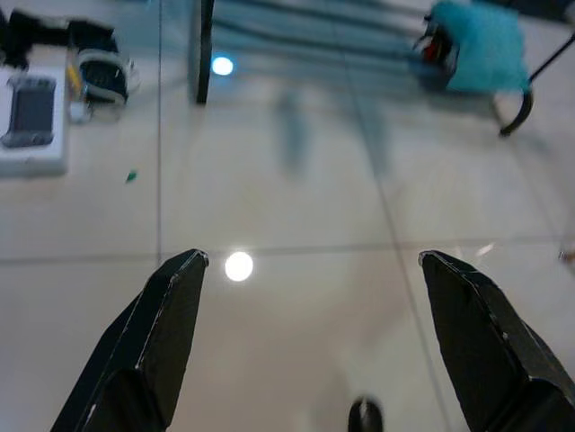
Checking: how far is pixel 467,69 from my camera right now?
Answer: The depth is 1019 mm.
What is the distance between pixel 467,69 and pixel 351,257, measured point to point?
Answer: Estimated: 653 mm.
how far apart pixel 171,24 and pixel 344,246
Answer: About 732 mm apart.
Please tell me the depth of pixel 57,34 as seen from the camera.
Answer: About 801 mm.
